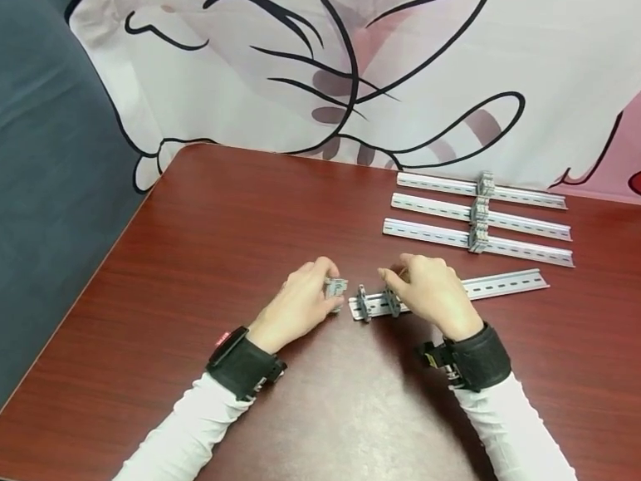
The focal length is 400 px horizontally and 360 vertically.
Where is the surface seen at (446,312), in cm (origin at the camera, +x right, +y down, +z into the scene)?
(12.8, 8.1, 40.1)

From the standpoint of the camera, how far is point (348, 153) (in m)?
0.727

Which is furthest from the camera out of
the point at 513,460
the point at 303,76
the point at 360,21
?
the point at 303,76

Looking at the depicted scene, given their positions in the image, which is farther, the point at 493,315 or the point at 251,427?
the point at 493,315

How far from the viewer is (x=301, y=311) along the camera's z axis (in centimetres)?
43.6

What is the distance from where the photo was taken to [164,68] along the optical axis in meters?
0.610

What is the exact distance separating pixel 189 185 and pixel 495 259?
0.526 meters

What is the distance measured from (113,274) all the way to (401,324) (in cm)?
41.2

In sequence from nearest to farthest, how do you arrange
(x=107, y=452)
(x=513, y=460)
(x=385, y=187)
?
1. (x=513, y=460)
2. (x=107, y=452)
3. (x=385, y=187)

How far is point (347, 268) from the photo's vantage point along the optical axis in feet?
1.948

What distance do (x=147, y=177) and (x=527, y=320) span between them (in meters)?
0.628

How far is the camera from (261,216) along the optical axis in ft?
2.130

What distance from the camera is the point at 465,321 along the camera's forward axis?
397mm

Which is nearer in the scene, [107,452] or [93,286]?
[107,452]

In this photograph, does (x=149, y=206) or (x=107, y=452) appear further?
(x=149, y=206)

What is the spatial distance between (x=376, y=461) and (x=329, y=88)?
56.2 centimetres

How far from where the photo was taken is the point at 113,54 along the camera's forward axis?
0.532 meters

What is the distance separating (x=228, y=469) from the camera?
42.7cm

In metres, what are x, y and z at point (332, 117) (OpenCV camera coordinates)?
(0.020, -0.230, 0.662)

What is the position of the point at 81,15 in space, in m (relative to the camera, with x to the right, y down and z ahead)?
(-0.281, -0.294, 0.467)

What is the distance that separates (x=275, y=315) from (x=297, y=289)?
0.136ft

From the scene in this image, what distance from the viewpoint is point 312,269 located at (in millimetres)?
471

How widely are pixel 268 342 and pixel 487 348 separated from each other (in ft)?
0.707
